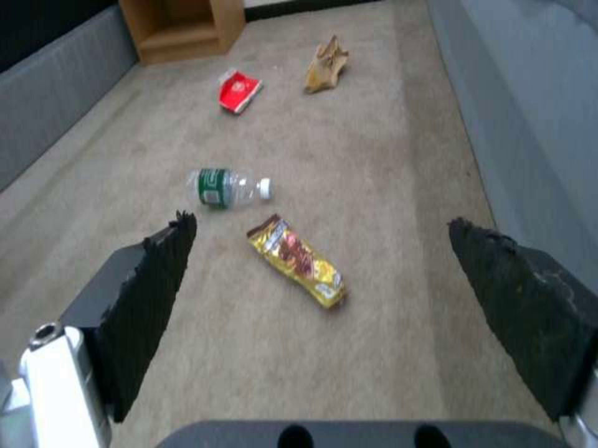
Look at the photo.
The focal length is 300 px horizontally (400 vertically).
> teleop here, will the long yellow-brown wrapper at x=273, y=238 fit between the pads at 0.03 metres open? (Y/N)
N.
> Roughly how far is the long yellow-brown wrapper at x=273, y=238 from the red packet at x=240, y=89 in the actual scene? (Unit: metres) Leave out the unit.
0.517
> Distance of the red packet at x=240, y=89 from the lens? (Unit: metres) Leave out the unit.
0.924
